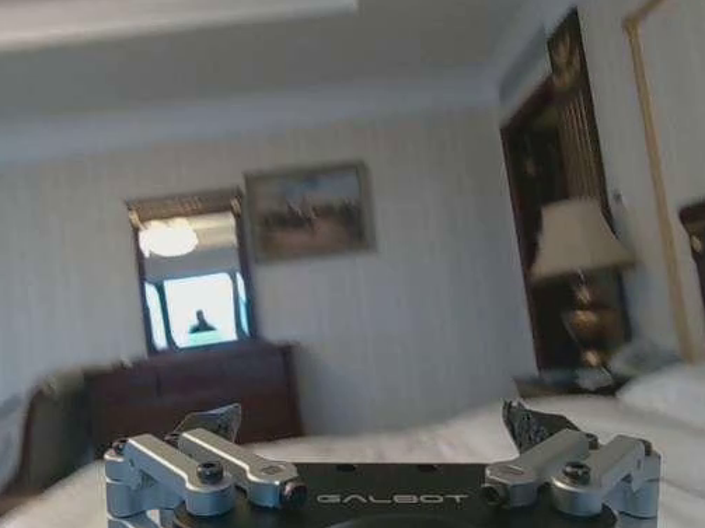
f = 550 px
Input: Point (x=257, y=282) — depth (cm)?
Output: 359.5 centimeters.
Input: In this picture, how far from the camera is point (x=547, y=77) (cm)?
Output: 302.8 centimeters.
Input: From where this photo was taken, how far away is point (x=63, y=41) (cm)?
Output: 272.1 centimeters.
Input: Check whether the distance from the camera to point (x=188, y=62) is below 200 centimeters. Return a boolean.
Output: False
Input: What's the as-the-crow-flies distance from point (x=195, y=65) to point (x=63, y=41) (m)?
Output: 0.690 meters.
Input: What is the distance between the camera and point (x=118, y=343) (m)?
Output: 3.491 meters.
